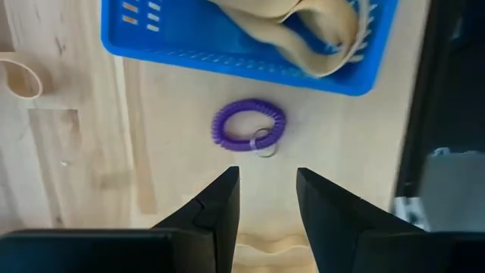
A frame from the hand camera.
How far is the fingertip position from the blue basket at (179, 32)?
about 13.5 centimetres
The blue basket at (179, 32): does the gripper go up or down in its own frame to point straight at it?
up
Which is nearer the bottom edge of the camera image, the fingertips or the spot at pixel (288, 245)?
the spot at pixel (288, 245)
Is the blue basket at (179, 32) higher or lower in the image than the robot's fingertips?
higher
